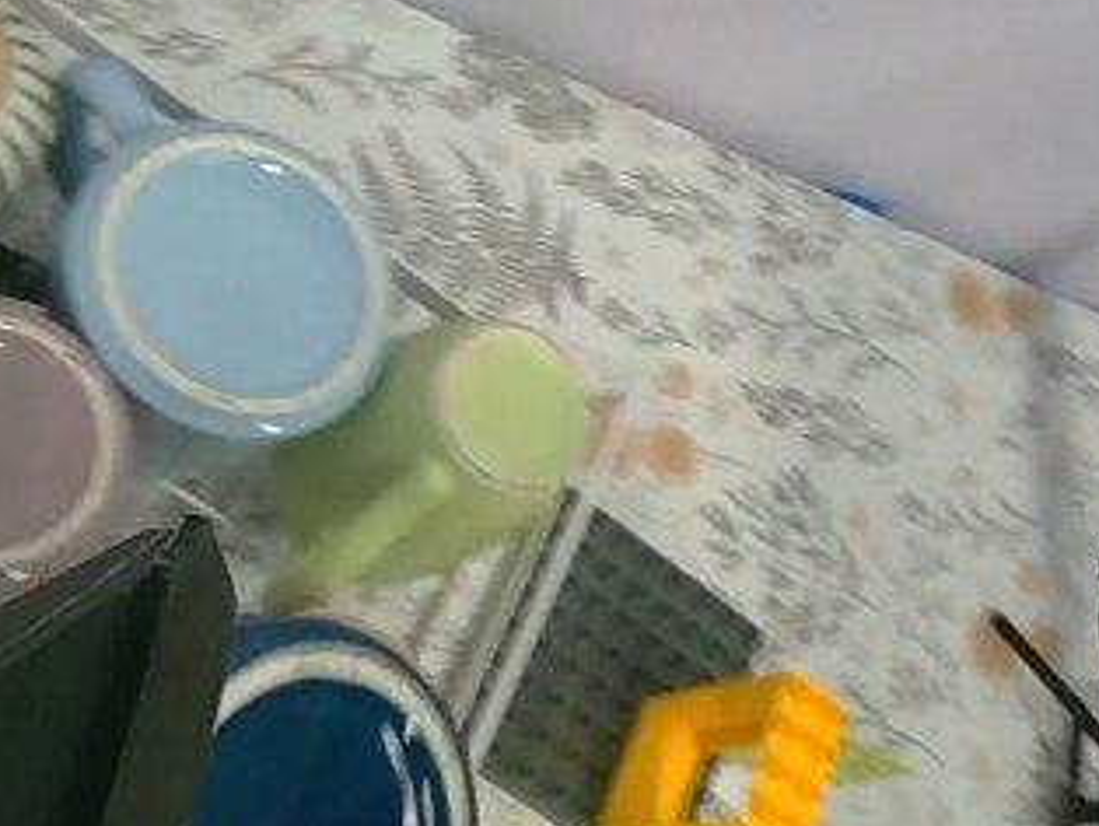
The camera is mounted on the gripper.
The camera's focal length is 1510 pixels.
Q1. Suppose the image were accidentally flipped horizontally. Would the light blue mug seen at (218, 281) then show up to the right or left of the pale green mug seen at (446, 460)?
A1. right

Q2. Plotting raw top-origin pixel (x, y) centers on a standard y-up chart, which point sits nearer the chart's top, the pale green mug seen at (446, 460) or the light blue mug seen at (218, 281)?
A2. the pale green mug

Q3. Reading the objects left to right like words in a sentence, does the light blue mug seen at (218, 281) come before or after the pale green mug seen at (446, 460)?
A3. before

